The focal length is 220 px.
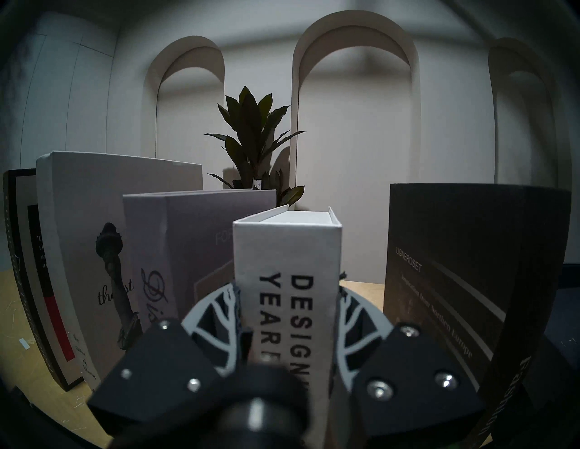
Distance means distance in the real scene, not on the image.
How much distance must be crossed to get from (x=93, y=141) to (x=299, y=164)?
178.1cm

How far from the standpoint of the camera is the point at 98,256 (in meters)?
0.152

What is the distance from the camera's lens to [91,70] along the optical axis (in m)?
1.412

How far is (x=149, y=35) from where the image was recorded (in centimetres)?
150.7

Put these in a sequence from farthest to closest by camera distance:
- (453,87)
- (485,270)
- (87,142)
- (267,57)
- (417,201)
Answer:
(87,142), (267,57), (453,87), (417,201), (485,270)

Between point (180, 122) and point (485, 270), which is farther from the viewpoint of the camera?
point (180, 122)

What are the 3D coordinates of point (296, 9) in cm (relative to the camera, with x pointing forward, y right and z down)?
(125.6, 6.4, -147.6)

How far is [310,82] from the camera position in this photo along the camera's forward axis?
1.505 meters

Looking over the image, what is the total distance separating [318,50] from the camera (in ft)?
4.757

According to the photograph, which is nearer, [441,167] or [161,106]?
[441,167]

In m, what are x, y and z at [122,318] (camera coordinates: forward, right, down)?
(0.173, -0.145, 0.082)

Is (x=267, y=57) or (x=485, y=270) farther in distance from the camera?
(x=267, y=57)

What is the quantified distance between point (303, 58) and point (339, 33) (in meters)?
0.326

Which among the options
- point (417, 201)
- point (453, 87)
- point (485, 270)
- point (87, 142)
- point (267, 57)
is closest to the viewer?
point (485, 270)

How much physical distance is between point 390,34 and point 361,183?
1.078 m

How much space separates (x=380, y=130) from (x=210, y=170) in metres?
1.322

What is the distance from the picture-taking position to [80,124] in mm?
1460

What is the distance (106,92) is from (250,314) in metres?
2.541

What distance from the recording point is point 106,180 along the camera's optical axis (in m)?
0.155

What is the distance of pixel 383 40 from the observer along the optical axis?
133.0cm

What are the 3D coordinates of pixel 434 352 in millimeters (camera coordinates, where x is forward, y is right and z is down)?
(62, 47, 40)

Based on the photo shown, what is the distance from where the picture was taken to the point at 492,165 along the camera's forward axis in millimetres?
1136

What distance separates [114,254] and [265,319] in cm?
14.6
